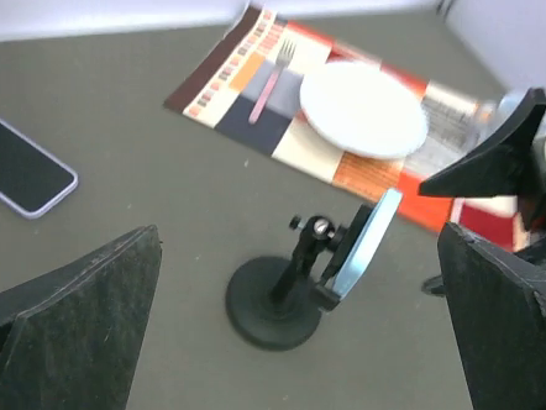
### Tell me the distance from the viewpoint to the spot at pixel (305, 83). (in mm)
740

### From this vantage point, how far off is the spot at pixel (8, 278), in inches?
20.5

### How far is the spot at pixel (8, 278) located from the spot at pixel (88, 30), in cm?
42.3

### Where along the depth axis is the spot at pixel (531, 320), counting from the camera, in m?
0.088

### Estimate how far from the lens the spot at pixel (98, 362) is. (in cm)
10.9

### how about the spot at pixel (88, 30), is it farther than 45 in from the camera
nope

